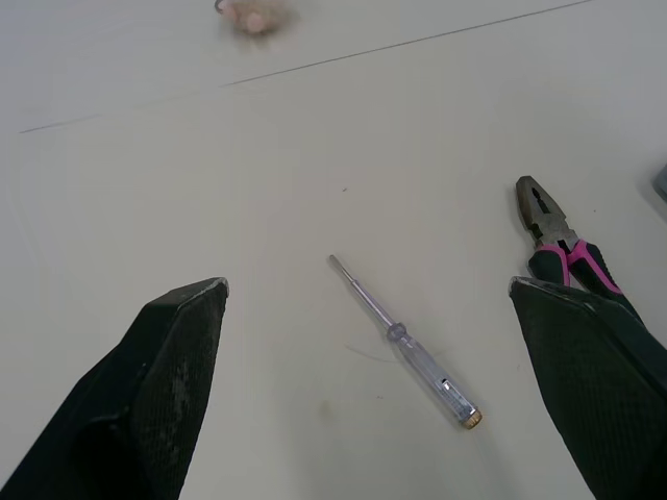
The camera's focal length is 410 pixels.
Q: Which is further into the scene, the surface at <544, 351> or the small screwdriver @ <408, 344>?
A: the small screwdriver @ <408, 344>
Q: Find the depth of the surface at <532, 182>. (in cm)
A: 29.2 cm
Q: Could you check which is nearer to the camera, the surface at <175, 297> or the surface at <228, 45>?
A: the surface at <175, 297>
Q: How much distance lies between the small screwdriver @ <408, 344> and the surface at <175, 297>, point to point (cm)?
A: 19.5 cm
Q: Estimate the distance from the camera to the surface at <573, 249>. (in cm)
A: 26.7 cm
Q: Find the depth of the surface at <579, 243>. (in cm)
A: 26.7 cm
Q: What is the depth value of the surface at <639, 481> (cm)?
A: 6.1 cm
